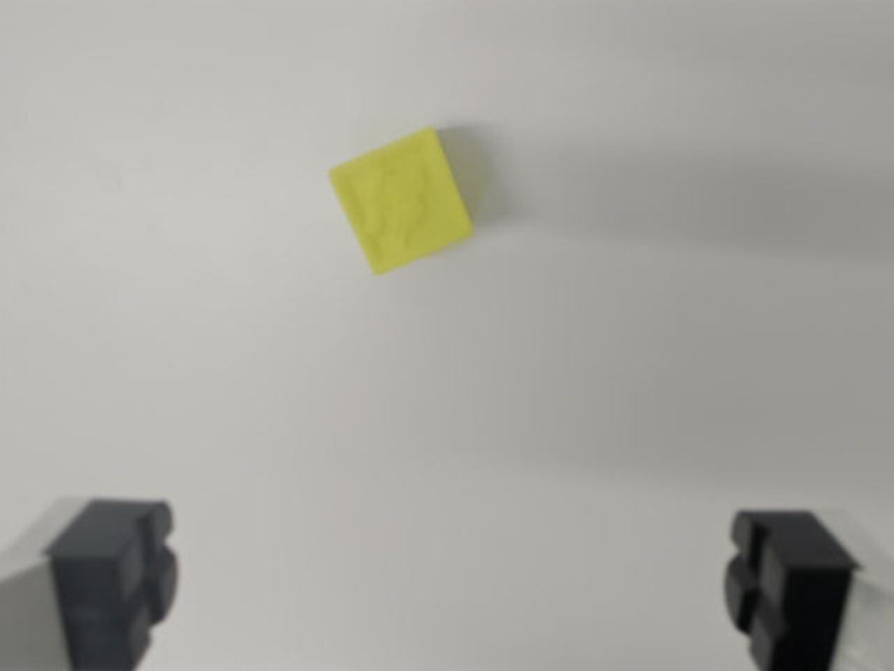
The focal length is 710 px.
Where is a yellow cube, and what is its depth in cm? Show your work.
Location: (398, 195)
Endpoints: (380, 149), (426, 254)
Span in pixels = √((426 − 380)² + (254 − 149)²) = 115 px
Physical span ≈ 5.3 cm
Depth = focal length × physical span ÷ span in pixels = 710 × 5.3 ÷ 115 = 32.7 cm
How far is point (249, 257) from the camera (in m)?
0.398
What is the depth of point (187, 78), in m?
0.377
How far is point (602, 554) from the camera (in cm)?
43.2
